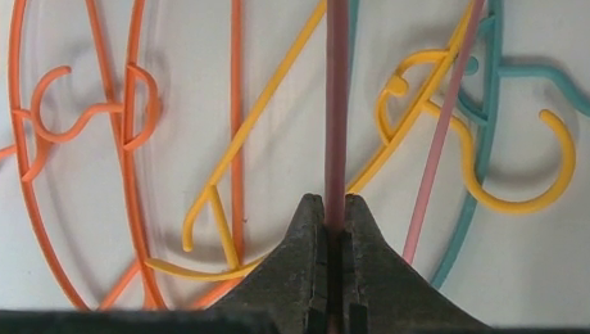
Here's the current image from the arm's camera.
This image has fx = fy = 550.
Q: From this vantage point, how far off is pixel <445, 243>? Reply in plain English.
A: The camera is separated from pixel <445, 243> by 30.6 cm.
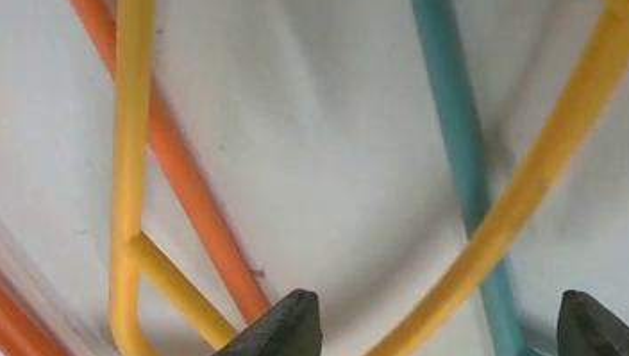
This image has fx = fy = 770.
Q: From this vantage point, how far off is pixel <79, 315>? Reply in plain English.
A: The camera is separated from pixel <79, 315> by 24.4 cm.
